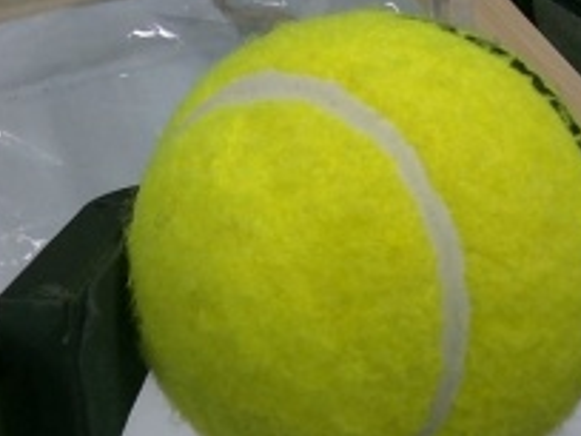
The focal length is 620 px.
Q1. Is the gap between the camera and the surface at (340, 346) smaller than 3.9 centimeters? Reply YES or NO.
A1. NO

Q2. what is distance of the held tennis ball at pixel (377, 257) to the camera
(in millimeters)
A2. 63

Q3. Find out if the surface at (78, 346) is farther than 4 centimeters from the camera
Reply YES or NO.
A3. YES

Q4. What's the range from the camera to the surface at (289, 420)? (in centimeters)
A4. 7

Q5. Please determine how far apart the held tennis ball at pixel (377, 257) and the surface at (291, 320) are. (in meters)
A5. 0.01

